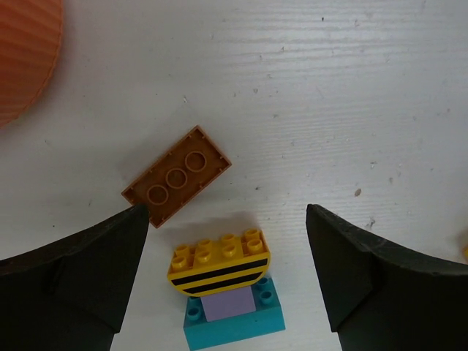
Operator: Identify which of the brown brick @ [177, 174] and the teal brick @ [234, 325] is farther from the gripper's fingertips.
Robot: the teal brick
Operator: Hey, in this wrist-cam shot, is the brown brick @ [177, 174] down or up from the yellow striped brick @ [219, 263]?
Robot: up
